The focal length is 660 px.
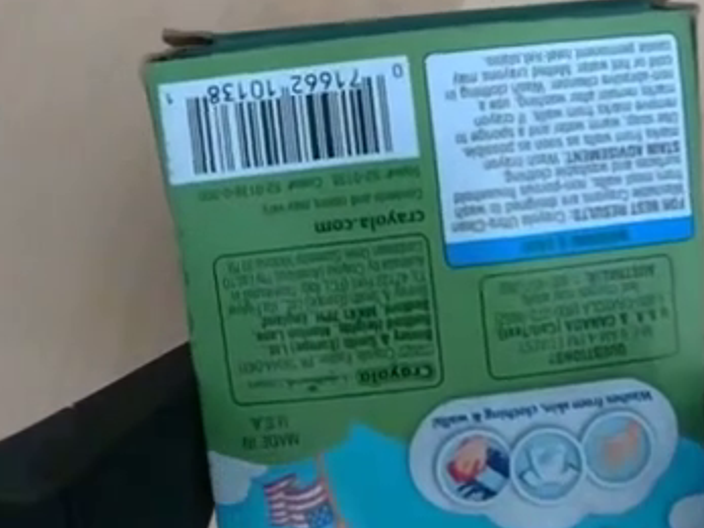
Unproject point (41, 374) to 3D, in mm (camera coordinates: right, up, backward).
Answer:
(-58, -21, -127)

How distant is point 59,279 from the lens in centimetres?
12.5

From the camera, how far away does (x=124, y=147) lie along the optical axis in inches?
4.77

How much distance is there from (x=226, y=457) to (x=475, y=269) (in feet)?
0.129

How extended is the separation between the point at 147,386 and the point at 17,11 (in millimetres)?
80

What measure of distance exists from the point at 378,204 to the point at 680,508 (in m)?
0.056

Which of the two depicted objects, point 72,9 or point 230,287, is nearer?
point 230,287

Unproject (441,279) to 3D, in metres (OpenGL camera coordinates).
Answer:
(0.011, -0.002, -0.080)

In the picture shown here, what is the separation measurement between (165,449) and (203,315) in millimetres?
16

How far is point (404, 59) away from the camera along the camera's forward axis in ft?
0.249

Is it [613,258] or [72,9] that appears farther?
[72,9]

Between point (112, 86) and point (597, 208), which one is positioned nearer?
point (597, 208)

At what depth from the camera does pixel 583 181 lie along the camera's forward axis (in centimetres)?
7.8

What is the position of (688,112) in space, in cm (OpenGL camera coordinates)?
(4.1, 1.8, -7.7)

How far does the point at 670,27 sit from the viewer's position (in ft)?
0.247

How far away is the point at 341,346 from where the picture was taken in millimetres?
82

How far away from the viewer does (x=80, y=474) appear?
2.46 inches

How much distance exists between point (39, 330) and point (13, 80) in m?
0.046

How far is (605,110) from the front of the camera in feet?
0.252

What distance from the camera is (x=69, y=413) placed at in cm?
7.5

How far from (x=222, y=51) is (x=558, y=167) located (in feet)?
0.140
